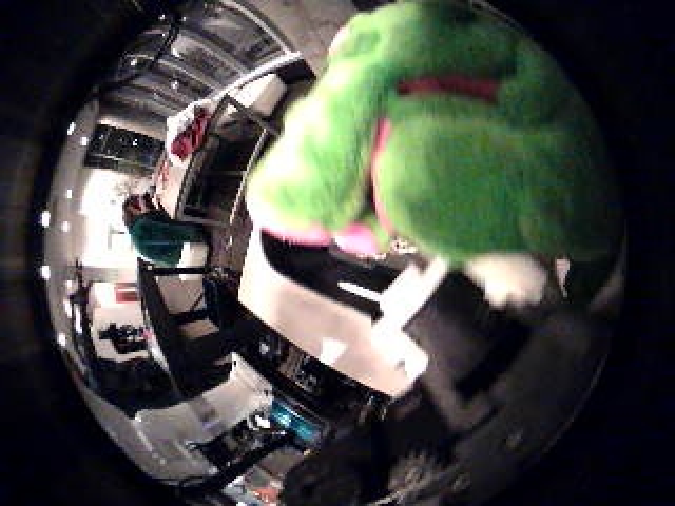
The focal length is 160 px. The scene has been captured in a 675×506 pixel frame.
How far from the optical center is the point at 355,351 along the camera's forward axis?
0.26 m

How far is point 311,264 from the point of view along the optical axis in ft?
0.68

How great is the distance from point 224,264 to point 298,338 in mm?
1587

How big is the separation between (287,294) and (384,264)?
0.684 ft

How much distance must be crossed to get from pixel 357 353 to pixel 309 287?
0.21 meters

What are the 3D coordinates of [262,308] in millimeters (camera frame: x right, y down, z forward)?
(-178, 144, 353)

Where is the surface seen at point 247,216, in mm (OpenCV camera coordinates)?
(-824, -315, 1361)

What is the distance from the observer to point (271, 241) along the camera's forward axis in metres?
0.18

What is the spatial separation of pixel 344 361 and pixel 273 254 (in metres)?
0.25

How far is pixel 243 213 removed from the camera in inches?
54.59

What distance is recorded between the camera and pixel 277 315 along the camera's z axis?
334mm

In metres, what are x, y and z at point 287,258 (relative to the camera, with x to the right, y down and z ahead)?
(-0.059, 0.011, 0.191)

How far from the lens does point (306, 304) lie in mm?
306

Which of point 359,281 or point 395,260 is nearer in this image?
point 359,281

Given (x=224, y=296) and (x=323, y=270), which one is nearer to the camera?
(x=323, y=270)

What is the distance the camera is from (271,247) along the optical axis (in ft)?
0.58

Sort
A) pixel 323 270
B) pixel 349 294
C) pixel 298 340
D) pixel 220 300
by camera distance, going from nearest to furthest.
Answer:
pixel 349 294 → pixel 323 270 → pixel 298 340 → pixel 220 300

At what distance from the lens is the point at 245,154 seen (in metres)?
1.38

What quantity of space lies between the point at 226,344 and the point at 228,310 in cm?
75.1

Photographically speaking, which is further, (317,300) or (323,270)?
(317,300)

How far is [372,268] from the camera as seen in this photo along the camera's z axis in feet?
0.83

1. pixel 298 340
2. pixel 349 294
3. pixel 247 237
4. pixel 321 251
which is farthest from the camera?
pixel 247 237

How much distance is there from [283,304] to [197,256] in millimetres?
1762
